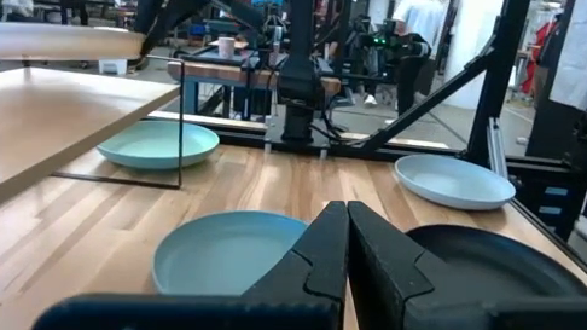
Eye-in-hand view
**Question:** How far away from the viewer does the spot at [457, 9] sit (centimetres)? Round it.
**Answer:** About 435 cm.

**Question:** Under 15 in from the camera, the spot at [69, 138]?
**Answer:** yes

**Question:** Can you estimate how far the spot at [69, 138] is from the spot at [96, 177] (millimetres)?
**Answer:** About 307 mm, straight-line.

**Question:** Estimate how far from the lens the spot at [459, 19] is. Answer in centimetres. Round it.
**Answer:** 434 cm from the camera.

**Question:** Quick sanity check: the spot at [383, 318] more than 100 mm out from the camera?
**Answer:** no

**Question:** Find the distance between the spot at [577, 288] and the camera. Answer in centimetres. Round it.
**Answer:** 38 cm.

